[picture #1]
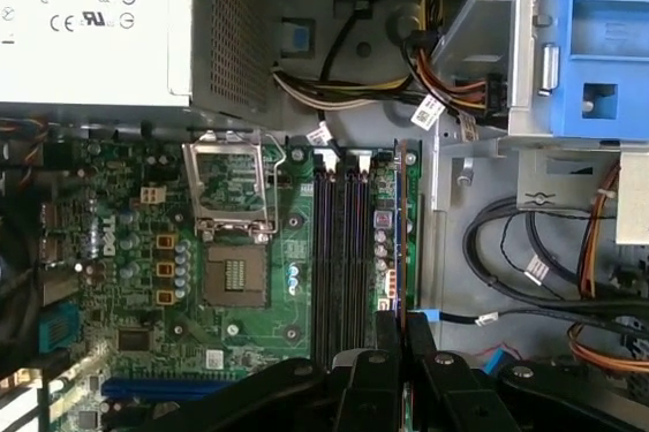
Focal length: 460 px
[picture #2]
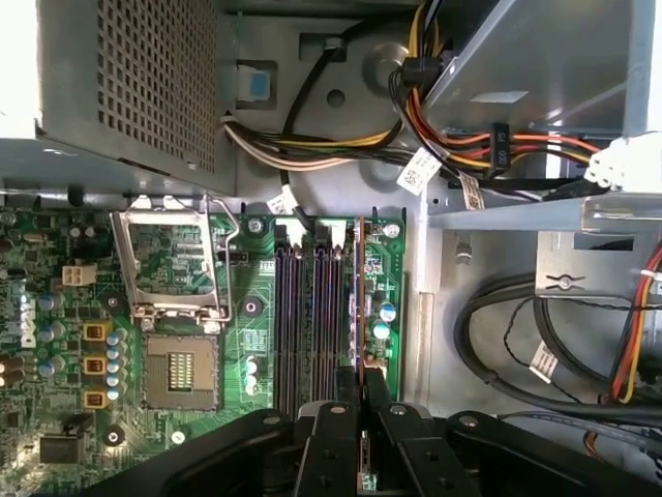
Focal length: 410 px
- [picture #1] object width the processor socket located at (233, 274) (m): 0.039
